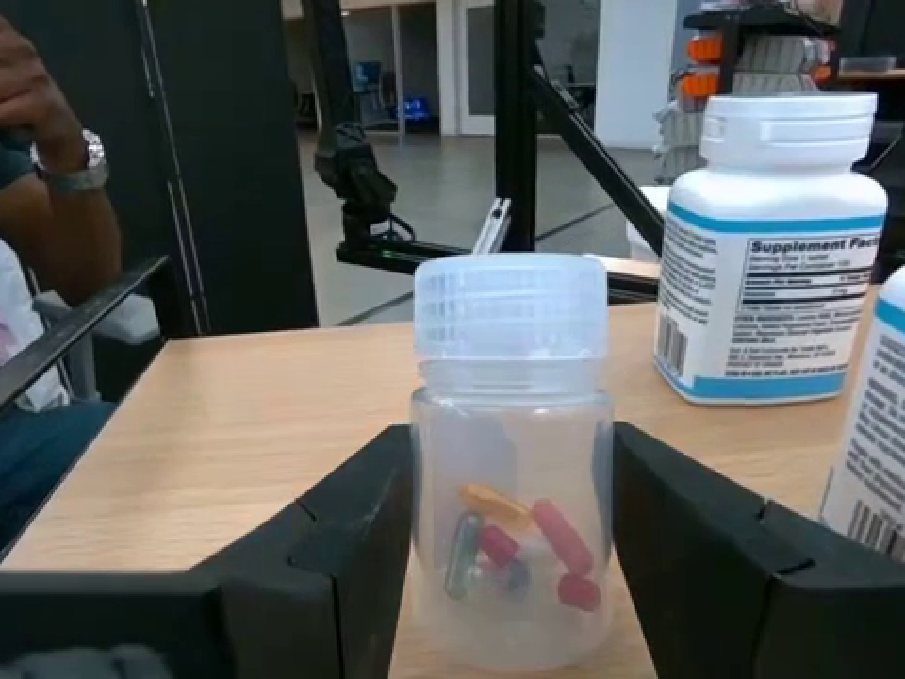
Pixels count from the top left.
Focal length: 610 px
(1) For this image, determine the depth of the white bottle @ <775, 215>.
Solution: The depth is 149 millimetres.
(2) What distance separates the blue translucent white-capped pill bottle @ <511, 402> from the camera?
Solution: It's about 87 millimetres away.
(3) Give an estimate of the overall length of the white bottle @ <775, 215>.
Solution: 80 millimetres.
(4) Determine the distance from the white bottle @ <775, 215> to the blue translucent white-capped pill bottle @ <511, 402>.
Solution: They're about 104 millimetres apart.
